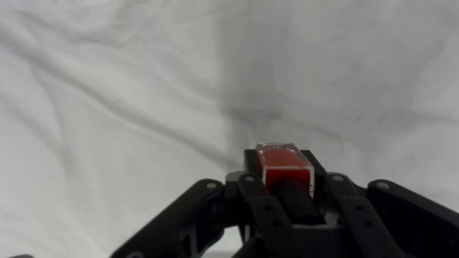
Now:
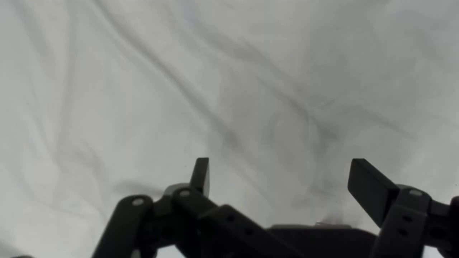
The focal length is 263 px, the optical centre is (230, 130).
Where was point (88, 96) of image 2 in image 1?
[114, 183]
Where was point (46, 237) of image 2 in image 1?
out of view
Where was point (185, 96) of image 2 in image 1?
[205, 155]
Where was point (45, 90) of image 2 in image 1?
[74, 189]
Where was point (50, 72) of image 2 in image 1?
[74, 171]
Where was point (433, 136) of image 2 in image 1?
out of view
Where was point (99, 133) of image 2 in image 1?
[135, 214]
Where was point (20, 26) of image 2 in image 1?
[36, 138]
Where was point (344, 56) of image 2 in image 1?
[359, 64]
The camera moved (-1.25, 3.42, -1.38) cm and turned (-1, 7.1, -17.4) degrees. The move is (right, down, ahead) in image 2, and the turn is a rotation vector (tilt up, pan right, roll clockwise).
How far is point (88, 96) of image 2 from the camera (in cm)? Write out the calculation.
Same point in image 1: (114, 183)
Lens distortion: small
Without the rotation = (114, 183) rotated by (1, -7.1, 17.4) degrees = (62, 137)
Shift in y = 137 - 96 = 41 px
Pixels from centre = 137 - 130 = 7 px
Depth = (focal length * move down - pixels from centre * move ahead) / shift = (263 * 3.42 - 7 * (-1.38)) / 41 = (899.46 - (-9.66)) / 41 = 909.12 / 41 = 22.2 cm
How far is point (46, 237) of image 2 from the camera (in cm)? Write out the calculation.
Same point in image 1: out of view, so can't triangulate
Estimated depth ~ 25.7 cm
